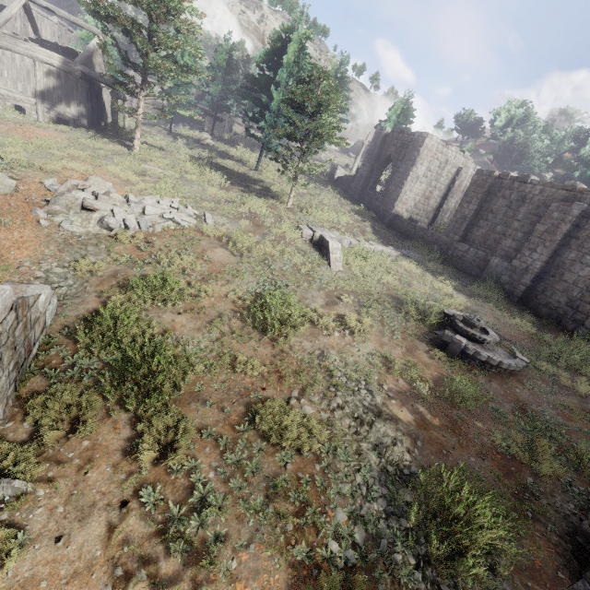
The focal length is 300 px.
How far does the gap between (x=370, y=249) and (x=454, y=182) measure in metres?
13.1

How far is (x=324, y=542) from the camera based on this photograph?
460cm

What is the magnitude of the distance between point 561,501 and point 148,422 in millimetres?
8330

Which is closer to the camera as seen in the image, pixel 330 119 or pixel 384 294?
pixel 384 294

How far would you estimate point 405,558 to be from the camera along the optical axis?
15.5 feet

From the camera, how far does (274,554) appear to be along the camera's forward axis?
4.35 m

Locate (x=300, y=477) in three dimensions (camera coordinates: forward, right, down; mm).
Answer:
(5418, 110, 3361)

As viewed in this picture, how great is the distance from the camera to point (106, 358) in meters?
6.28

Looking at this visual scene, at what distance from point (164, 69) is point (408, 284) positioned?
731 inches

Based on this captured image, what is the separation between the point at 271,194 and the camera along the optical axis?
20.1 metres

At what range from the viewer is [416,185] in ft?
75.0

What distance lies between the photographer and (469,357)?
9.69 metres

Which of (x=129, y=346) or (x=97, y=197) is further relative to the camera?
(x=97, y=197)

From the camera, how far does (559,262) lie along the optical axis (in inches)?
560

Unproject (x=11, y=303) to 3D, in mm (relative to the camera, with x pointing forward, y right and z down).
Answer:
(4441, -4268, 132)

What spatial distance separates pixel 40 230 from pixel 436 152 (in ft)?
80.6

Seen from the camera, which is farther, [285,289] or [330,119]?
[330,119]

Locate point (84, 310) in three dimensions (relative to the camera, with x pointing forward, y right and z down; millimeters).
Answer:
(7215, -5152, 372)

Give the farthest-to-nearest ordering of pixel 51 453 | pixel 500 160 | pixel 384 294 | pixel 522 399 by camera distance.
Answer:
pixel 500 160, pixel 384 294, pixel 522 399, pixel 51 453

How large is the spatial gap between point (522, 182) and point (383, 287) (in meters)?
10.4

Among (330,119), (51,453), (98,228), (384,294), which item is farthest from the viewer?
(330,119)

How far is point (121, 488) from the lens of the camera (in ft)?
15.1

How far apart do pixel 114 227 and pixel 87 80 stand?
64.8 ft
